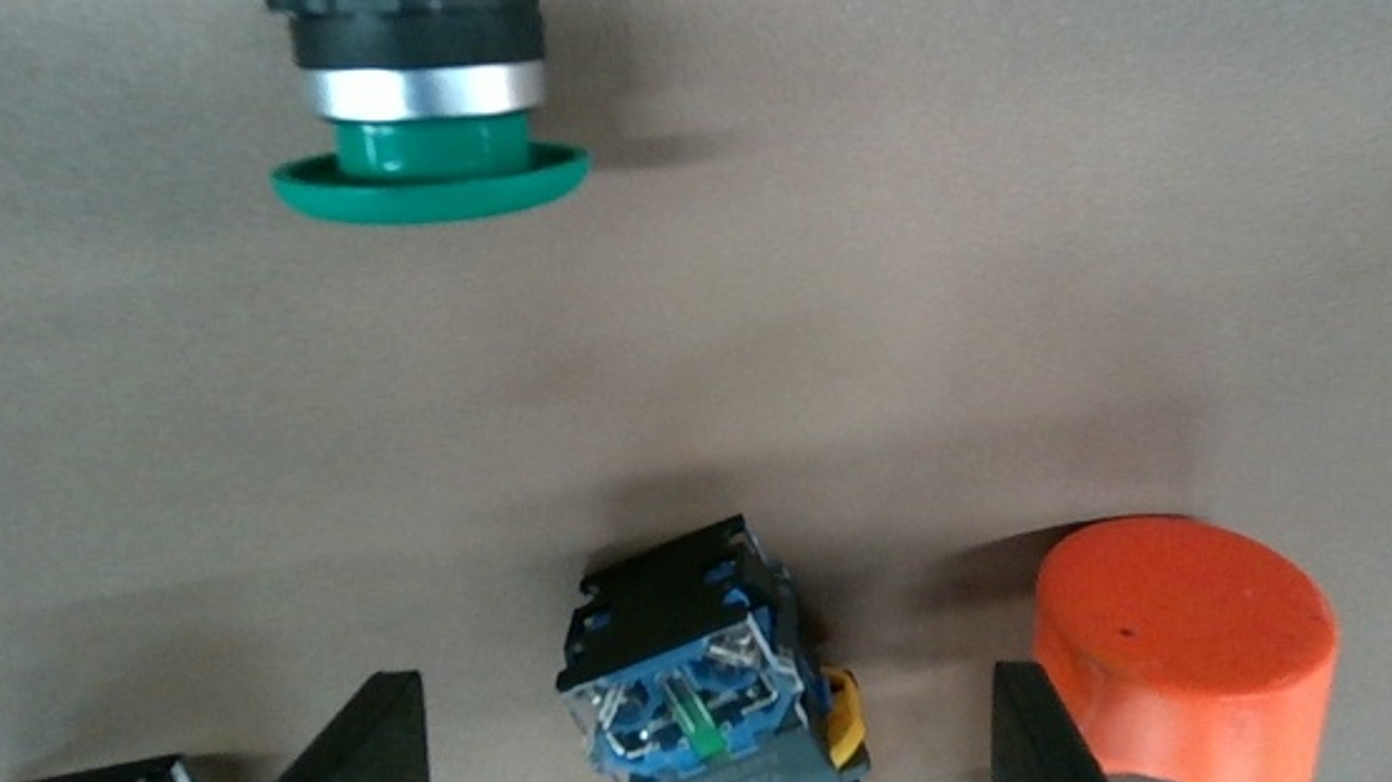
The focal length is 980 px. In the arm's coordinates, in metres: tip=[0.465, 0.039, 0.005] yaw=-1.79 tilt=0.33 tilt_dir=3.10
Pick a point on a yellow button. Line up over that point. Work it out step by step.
Yellow button: pixel (718, 713)
Going straight down, the gripper lands at: (714, 689)
Error right in the picture ≈ 0.001 m
Error up in the picture ≈ 0.004 m
Picture right, in the arm's axes = (cos(yaw), sin(yaw)) = (cos(-1.79), sin(-1.79)) = (-0.217, -0.976)
Picture up, in the arm's axes = (-sin(yaw), cos(yaw)) = (0.976, -0.217)
Move = error right × picture right + error up × picture up = 0.001 × (-0.217, -0.976) + 0.004 × (0.976, -0.217) = (0.004, -0.002) m
Target = tip + move = (0.465, 0.039) + (0.004, -0.002) = (0.469, 0.037) m
Distance to move = √(0.004² + (-0.002)²) = 0.004 m
Lined up to begin with (within 0.02 m)? 0.004 < 0.02, so yes
